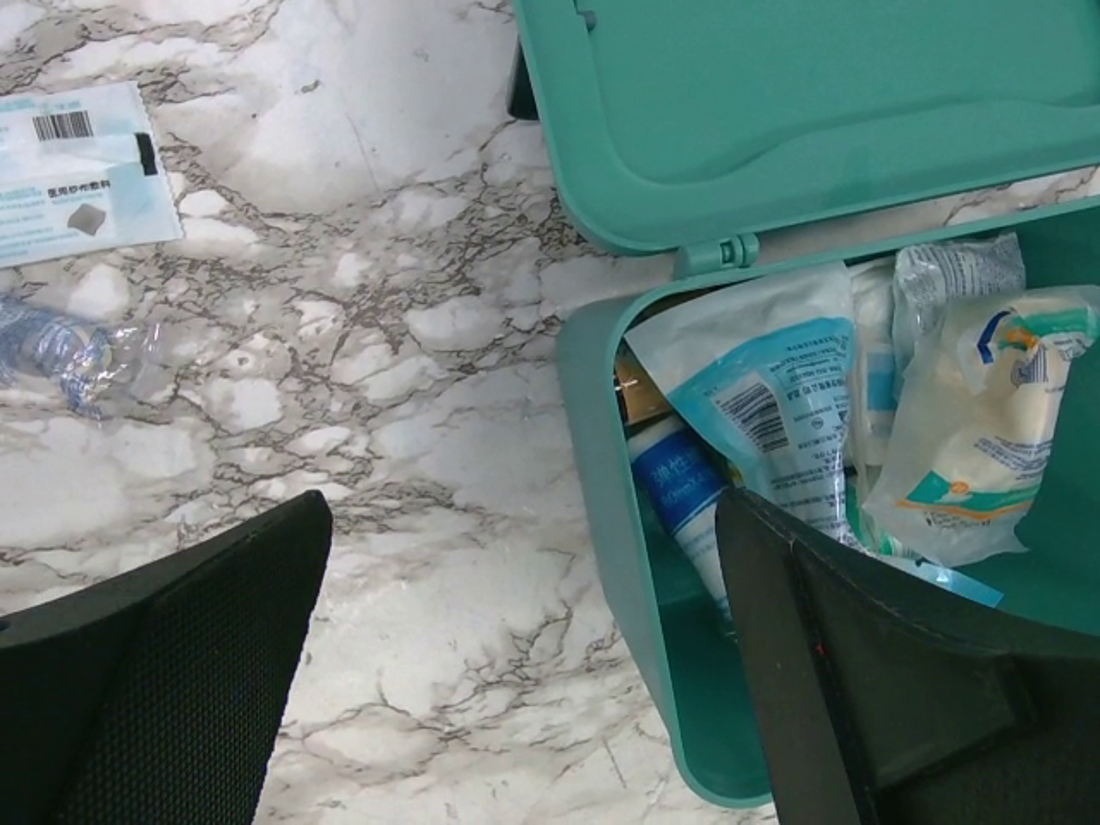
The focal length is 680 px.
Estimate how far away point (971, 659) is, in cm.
6.0
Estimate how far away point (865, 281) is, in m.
0.265
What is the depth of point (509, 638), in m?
0.314
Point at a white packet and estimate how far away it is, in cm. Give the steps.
Pixel: (959, 480)
Opposite edges: (931, 558), (1023, 294)
Apparent size = √((1023 - 931)² + (558 - 294)²) = 280 px
True size ≈ 9.8 cm
Depth = focal length · true size / apparent size = 680 · 9.8 / 280 = 23.8 cm
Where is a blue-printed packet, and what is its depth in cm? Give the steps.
Pixel: (86, 188)
Opposite edges: (65, 94), (91, 250)
Apparent size = √((91 - 65)² + (250 - 94)²) = 158 px
True size ≈ 5.8 cm
Depth = focal length · true size / apparent size = 680 · 5.8 / 158 = 25.0 cm
